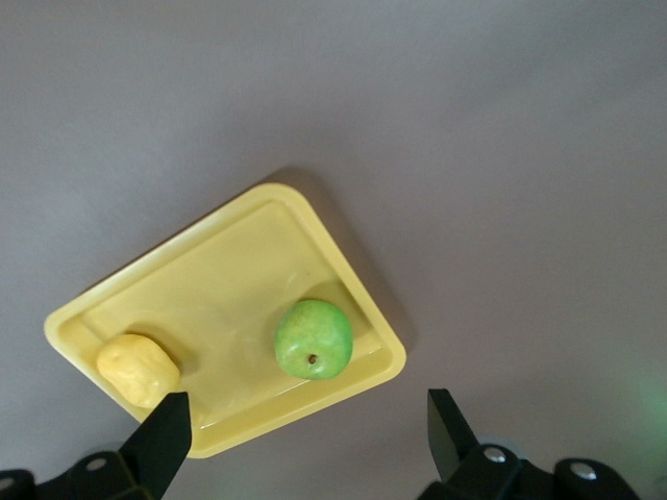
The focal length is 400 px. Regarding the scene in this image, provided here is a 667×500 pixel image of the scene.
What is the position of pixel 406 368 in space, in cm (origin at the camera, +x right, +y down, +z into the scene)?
(8.7, 14.2, 49.1)

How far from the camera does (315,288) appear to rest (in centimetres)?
43.4

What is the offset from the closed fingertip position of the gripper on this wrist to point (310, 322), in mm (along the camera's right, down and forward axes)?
(-14, 9, 226)

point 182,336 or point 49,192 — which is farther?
point 182,336

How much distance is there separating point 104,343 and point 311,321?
0.25 metres

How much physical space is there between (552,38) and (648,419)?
506 millimetres

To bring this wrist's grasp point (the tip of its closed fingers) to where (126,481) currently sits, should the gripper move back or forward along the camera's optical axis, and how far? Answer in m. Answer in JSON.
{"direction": "back", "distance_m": 0.067}

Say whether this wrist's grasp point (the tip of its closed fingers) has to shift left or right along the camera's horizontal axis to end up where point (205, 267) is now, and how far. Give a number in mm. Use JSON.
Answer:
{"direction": "left", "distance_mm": 125}

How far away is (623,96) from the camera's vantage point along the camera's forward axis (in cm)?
35.0

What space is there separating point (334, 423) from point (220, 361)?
0.574ft

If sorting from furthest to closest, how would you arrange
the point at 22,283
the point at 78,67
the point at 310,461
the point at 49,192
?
the point at 310,461 → the point at 22,283 → the point at 49,192 → the point at 78,67

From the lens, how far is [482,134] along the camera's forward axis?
0.37 metres

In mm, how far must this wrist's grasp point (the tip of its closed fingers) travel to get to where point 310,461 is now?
471

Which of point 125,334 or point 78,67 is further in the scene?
point 125,334

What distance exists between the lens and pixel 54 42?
1.086 feet

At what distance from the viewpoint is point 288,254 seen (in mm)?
416

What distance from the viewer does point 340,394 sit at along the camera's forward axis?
47.3 cm

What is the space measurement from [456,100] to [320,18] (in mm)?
134

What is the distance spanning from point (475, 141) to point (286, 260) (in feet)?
0.71

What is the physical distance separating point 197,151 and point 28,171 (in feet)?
0.54

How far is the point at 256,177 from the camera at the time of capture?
1.257 feet

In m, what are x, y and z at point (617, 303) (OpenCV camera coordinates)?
(0.316, 0.058, 0.448)

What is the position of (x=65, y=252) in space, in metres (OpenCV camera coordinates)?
(-0.283, 0.001, 0.418)

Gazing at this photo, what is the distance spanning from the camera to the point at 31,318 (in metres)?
0.45

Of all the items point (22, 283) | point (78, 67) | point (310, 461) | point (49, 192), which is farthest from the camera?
point (310, 461)

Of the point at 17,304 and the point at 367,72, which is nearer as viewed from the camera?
the point at 367,72

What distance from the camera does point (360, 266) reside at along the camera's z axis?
1.400 ft
